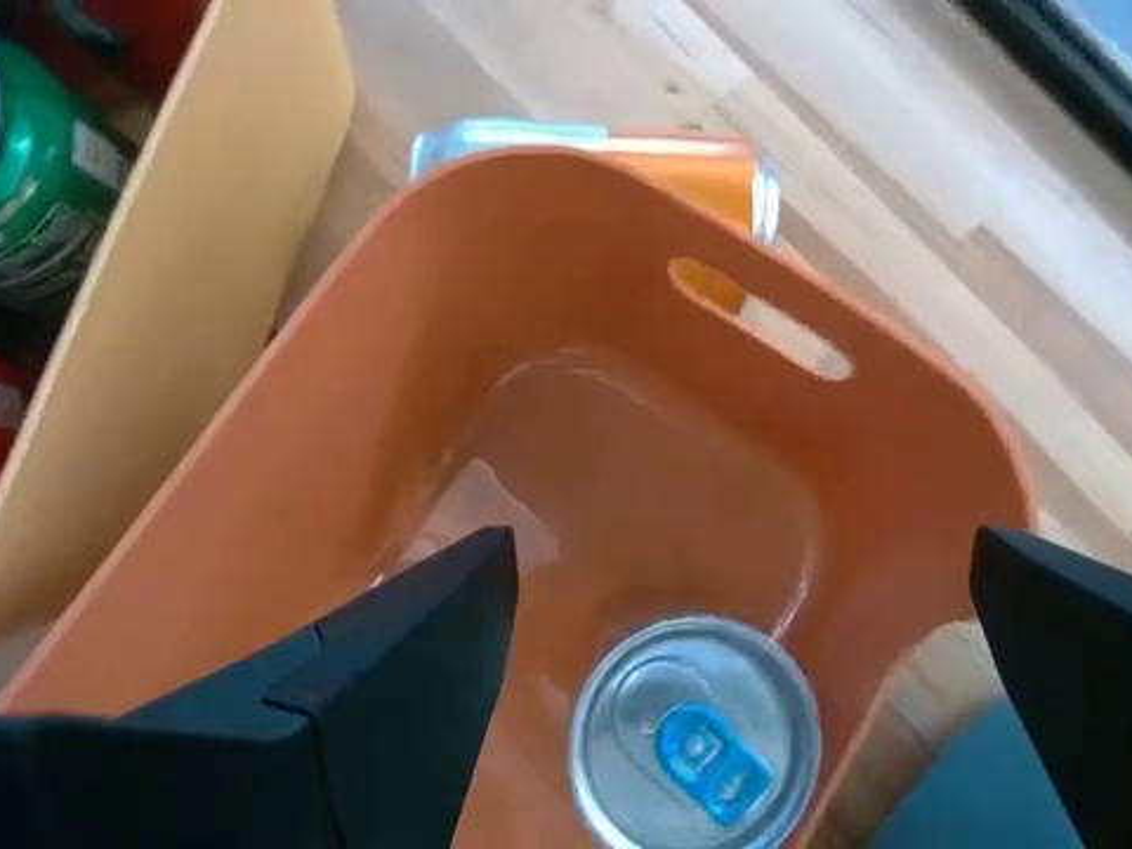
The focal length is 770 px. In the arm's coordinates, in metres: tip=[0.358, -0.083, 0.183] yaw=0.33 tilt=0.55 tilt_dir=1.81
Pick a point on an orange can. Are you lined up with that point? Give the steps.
Orange can: at (701, 163)
Where the gripper would land: (680, 566)
Error right in the image ≈ 0.003 m
Error up in the image ≈ 0.134 m
Image right, in the arm's axes = (cos(yaw), sin(yaw)) = (cos(0.33), sin(0.33)) = (0.946, 0.324)
Image up, in the arm's axes = (-sin(yaw), cos(yaw)) = (-0.324, 0.946)
Move = error right × image right + error up × image up = 0.003 × (0.946, 0.324) + 0.134 × (-0.324, 0.946) = (-0.041, 0.128) m
New position = tip + move = (0.358, -0.083) + (-0.041, 0.128) = (0.317, 0.045) m
Length of the move = √((-0.041)² + 0.128²) = 0.134 m
Lined up (within 0.02 m)? 0.134 ≥ 0.02, so no
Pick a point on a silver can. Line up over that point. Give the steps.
Silver can: at (696, 711)
Where the gripper would land: (680, 566)
Error right in the image ≈ -0.004 m
Error up in the image ≈ -0.030 m
Image right, in the arm's axes = (cos(yaw), sin(yaw)) = (cos(0.33), sin(0.33)) = (0.946, 0.324)
Image up, in the arm's axes = (-sin(yaw), cos(yaw)) = (-0.324, 0.946)
Move = error right × image right + error up × image up = -0.004 × (0.946, 0.324) + (-0.030) × (-0.324, 0.946) = (0.006, -0.030) m
New position = tip + move = (0.358, -0.083) + (0.006, -0.030) = (0.364, -0.113) m
Length of the move = √(0.006² + (-0.030)²) = 0.031 m
Already lined up (within 0.02 m)? 0.031 ≥ 0.02, so no
